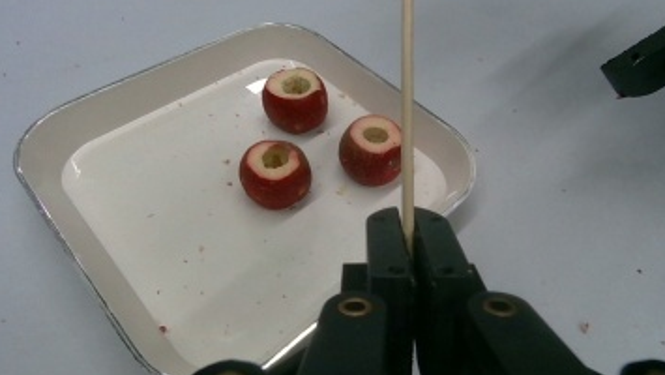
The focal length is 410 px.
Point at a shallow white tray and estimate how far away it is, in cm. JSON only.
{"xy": [210, 270], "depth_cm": 15.5}
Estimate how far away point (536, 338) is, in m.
0.06
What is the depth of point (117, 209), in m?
0.17
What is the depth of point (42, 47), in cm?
22.6
